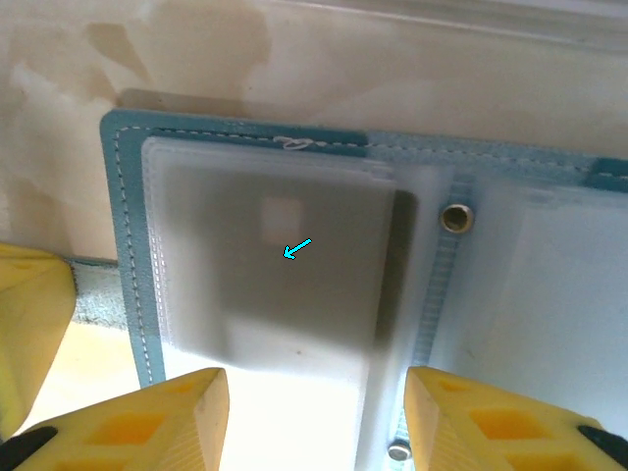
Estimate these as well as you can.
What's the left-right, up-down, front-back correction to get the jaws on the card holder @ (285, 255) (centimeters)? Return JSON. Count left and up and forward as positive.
{"left_cm": 0.7, "up_cm": 3.1, "forward_cm": 0.9}
